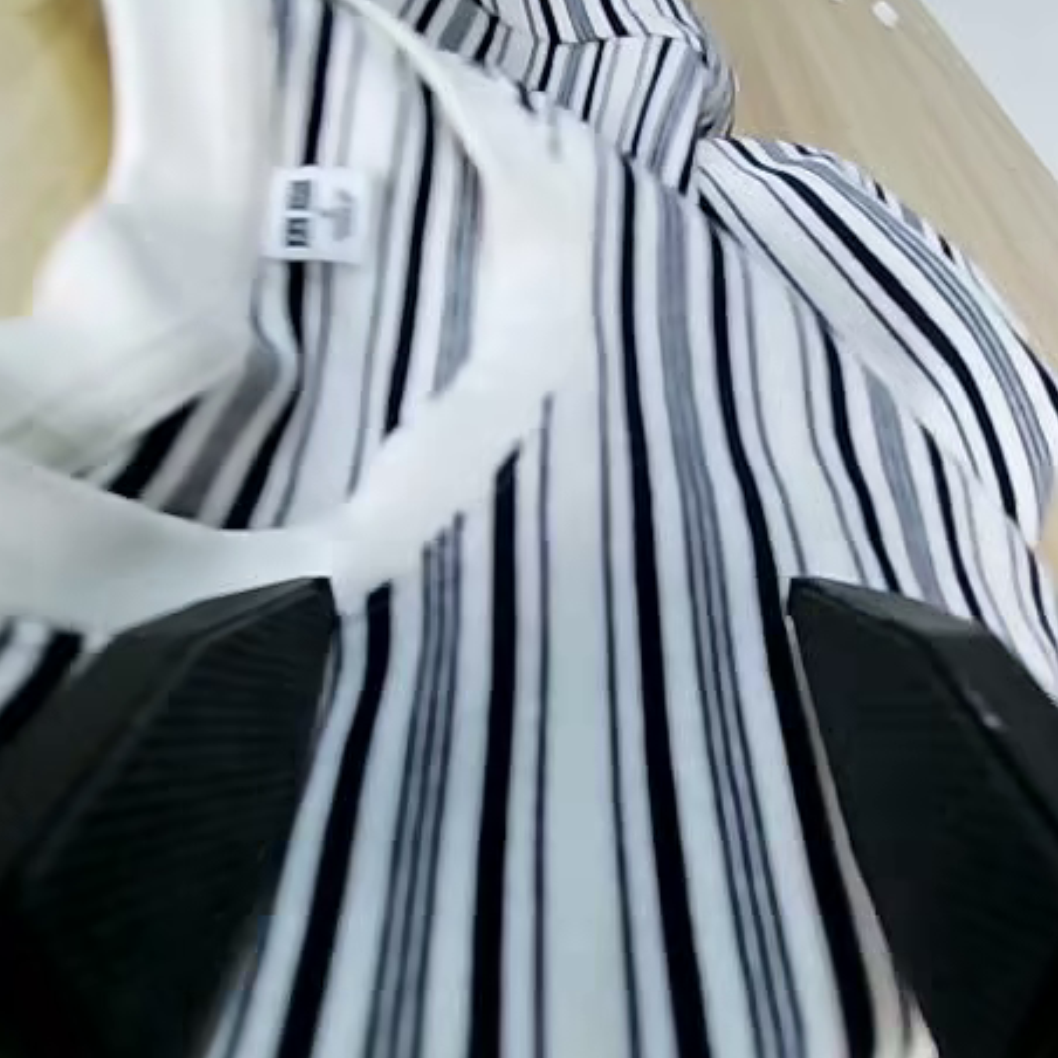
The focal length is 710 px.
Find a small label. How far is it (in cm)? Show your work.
Pixel: (319, 209)
Edges: (271, 213), (360, 216)
Span in the image = √((360 − 271)² + (216 − 213)²) = 89 px
Actual span ≈ 1.8 cm
Depth = focal length × actual span / span in the image = 710 × 1.8 / 89 = 14.4 cm
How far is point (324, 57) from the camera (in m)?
0.16
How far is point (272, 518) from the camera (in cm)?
11.4
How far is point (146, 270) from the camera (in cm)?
12.3
